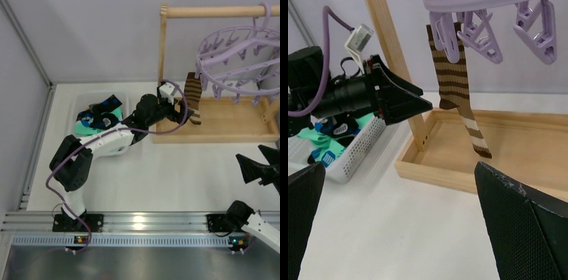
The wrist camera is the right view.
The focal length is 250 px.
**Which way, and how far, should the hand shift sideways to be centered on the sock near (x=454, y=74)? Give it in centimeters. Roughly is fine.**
My estimate is 10 centimeters to the right.

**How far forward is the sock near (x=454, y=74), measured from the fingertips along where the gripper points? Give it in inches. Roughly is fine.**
Approx. 12 inches.

